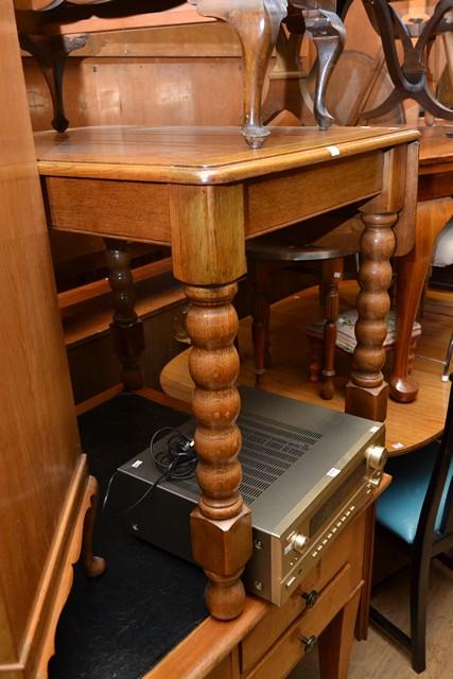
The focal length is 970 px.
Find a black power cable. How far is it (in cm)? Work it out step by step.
Location: (164, 463)
Opposite edges: (104, 515), (192, 439)
Size in the image = sqrt((192 - 104)^2 + (515 - 439)^2) = 116 px
Actual size ≈ 21.8 cm
Depth = focal length * actual size / size in the image = 970 * 21.8 / 116 = 182.3 cm
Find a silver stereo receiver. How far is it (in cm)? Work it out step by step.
Location: (274, 487)
Opposite edges: (132, 527), (384, 455)
Size in the image = sqrt((384 - 132)^2 + (527 - 455)^2) = 262 px
Actual size ≈ 48.5 cm
Depth = focal length * actual size / size in the image = 970 * 48.5 / 262 = 179.6 cm
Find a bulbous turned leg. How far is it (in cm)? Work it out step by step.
Location: (216, 449)
Opposite edges: (210, 290), (226, 617)
Size in the image = sqrt((226 - 210)^2 + (617 - 290)^2) = 327 px
Actual size ≈ 50.5 cm
Depth = focal length * actual size / size in the image = 970 * 50.5 / 327 = 149.8 cm
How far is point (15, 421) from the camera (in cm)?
133.0
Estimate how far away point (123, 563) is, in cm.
177.9
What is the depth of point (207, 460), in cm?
149.5
